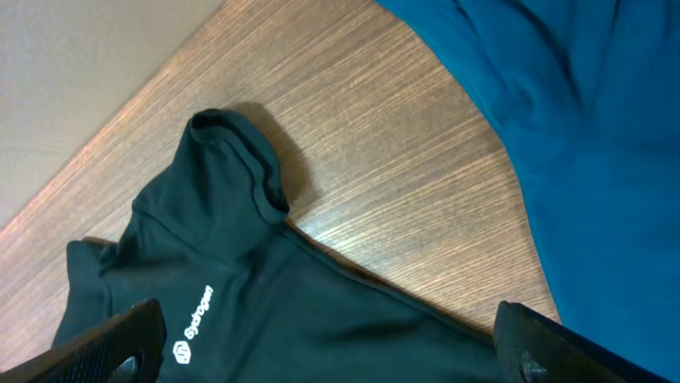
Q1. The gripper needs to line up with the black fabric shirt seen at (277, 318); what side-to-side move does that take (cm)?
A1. Left 5.4 cm

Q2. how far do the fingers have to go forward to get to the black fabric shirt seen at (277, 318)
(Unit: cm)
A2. 16.2 cm

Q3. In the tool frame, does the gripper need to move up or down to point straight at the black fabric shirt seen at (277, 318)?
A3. Down

